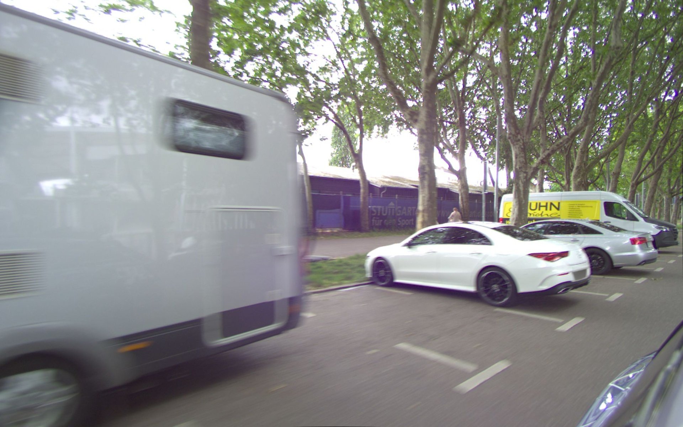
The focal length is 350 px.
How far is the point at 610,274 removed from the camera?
868 centimetres

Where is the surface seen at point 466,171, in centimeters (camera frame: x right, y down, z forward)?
(953, -269, 2592)

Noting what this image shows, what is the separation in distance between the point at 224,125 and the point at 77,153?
4.00ft

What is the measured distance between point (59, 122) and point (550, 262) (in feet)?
20.3

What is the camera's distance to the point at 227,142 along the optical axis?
3.29m

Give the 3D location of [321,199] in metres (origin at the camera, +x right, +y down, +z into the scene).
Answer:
(-0.84, -0.51, 18.70)

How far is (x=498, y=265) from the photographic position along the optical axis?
5964mm

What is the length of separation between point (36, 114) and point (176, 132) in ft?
3.01

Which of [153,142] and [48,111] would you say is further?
[153,142]

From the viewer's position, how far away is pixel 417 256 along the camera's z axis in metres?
7.37

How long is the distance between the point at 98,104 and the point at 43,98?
31cm

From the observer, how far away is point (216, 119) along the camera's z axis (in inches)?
127

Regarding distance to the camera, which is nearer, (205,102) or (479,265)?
(205,102)

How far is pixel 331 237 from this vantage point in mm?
16482

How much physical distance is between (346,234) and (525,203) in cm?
839

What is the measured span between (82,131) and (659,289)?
9555 mm

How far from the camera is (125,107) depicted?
263 cm

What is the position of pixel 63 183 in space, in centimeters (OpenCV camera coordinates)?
(-179, -16, 231)

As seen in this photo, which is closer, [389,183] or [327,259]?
[327,259]

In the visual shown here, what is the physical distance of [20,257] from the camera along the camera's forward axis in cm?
214

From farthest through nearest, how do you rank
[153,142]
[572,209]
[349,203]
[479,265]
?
[349,203] → [572,209] → [479,265] → [153,142]

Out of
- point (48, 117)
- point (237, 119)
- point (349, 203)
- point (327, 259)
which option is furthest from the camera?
point (349, 203)

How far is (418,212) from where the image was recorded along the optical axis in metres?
11.5
